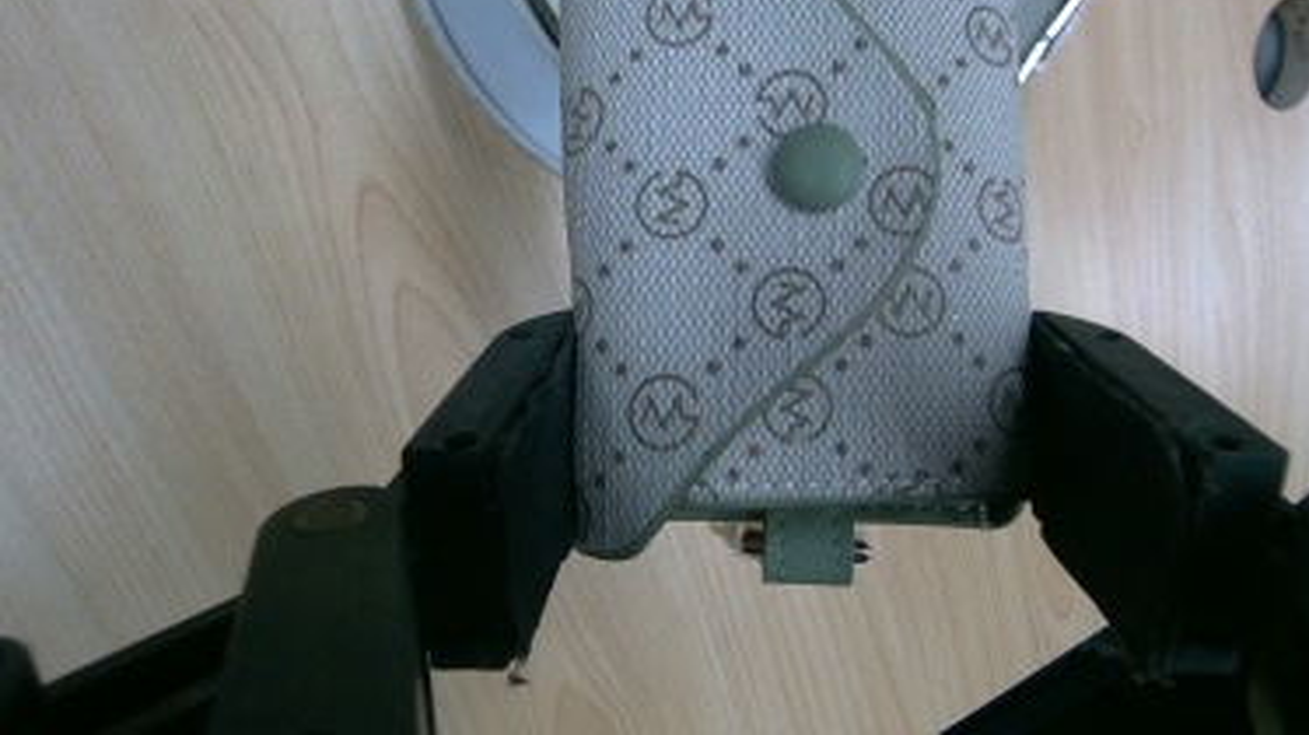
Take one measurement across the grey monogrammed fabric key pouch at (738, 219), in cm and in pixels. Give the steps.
Physical size ≈ 5.0 cm
Opposite edges: (571, 226), (1022, 208)
Apparent size = sqrt((1022 - 571)^2 + (226 - 208)^2) = 451 px
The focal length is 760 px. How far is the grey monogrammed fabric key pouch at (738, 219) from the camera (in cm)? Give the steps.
Distance = focal length * physical size / apparent size = 760 * 5.0 / 451 = 8.4 cm
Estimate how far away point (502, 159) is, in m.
0.211
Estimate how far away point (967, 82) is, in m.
0.083
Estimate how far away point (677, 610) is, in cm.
26.8
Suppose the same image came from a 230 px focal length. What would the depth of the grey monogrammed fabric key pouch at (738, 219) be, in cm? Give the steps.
Distance = focal length * physical size / apparent size = 230 * 5.0 / 451 = 2.5 cm
